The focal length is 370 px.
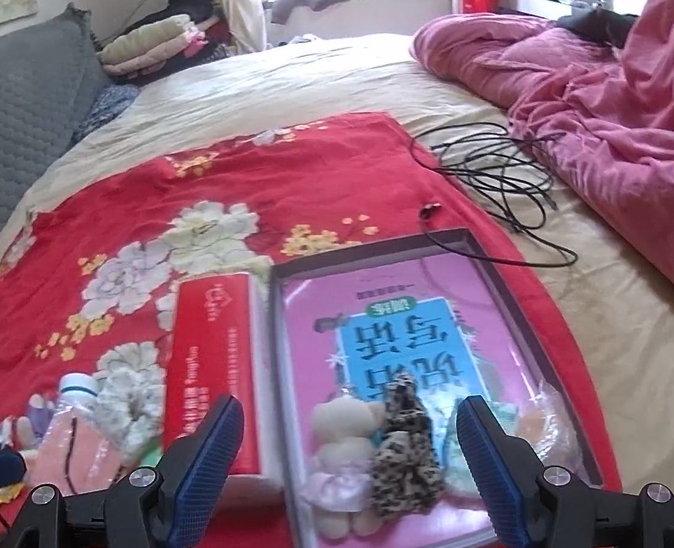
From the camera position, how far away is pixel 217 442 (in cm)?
9.3

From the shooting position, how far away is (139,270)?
1.580 feet

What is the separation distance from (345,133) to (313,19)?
7.830ft

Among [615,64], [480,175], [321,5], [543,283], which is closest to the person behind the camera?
[543,283]

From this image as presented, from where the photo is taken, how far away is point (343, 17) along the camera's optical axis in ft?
7.81

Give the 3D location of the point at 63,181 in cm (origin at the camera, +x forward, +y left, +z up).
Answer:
(80.7, 75.1, 26.8)

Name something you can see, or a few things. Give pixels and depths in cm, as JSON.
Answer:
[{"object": "bed", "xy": [349, 70], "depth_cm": 108.0}, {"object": "spotted scrunchie", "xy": [404, 464], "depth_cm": 21.6}, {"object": "flat tray", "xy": [491, 332], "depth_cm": 33.4}, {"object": "little bear", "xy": [340, 443], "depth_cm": 24.8}]

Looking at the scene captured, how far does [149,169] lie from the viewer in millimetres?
657

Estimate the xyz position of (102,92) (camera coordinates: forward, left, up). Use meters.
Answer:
(1.352, 1.094, 0.866)

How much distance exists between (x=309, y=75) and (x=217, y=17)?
1587 millimetres

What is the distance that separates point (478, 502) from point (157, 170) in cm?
72.4

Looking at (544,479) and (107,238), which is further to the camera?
(107,238)

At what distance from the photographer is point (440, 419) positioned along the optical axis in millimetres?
281

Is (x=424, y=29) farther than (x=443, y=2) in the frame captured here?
No

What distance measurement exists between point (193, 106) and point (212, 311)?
984mm

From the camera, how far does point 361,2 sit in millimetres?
2320

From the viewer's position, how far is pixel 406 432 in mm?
224

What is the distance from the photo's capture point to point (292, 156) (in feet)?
2.07
